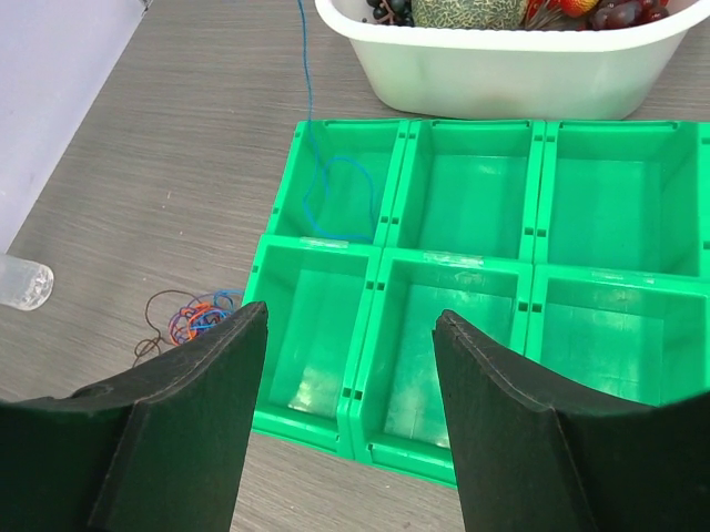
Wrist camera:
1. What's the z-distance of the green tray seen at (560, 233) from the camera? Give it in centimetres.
Estimated at 41.4 cm.
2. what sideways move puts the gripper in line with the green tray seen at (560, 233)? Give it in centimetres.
Just about 19.7 cm right.
